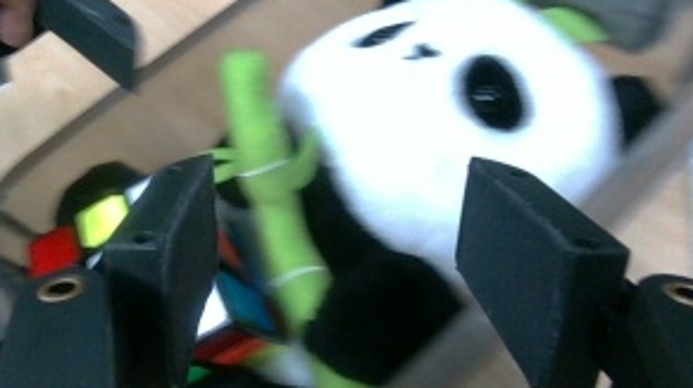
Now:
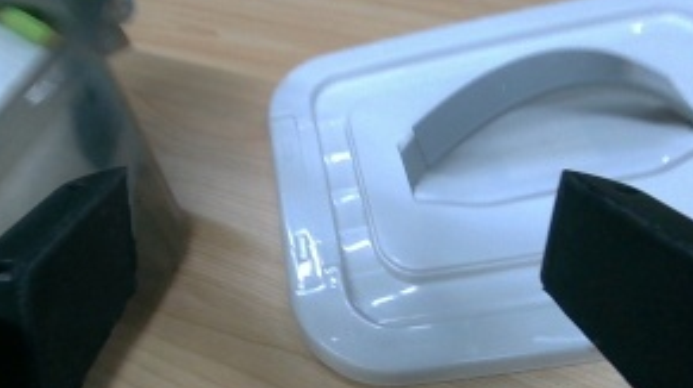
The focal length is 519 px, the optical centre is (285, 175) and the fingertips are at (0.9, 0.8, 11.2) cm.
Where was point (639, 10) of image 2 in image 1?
out of view
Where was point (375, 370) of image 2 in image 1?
out of view
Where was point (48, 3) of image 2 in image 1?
[617, 12]
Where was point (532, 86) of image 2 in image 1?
out of view
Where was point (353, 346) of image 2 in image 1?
out of view
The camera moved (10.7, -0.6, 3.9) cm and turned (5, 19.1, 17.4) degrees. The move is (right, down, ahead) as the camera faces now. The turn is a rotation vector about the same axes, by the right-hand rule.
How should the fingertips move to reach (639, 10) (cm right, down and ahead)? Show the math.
In image 1: out of view, so can't triangulate
Depth ≈ 25.7 cm
Right of the camera ≈ 17.7 cm
Down from the camera ≈ -8.3 cm
Offset = (right, down, depth) - fingertips = (17.7, -8.3, 25.7) - (0.9, 0.8, 11.2) = (16.8, -9.1, 14.5) cm
If I closed now, would that point be between the fingertips? no
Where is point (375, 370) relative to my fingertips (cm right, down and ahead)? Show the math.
In image 1: out of view, so can't triangulate
Depth ≈ 18.6 cm
Right of the camera = (x - centre x) * depth / focal length = (375 - 285) * 18.6 / 519 = 3.2 cm
Down from the camera = (y - centre y) * depth / focal length = (370 - 175) * 18.6 / 519 = 7.0 cm
Offset = (right, down, depth) - fingertips = (3.2, 7.0, 18.6) - (0.9, 0.8, 11.2) = (2.3, 6.2, 7.4) cm
If I closed now, would that point be between the fingertips? no
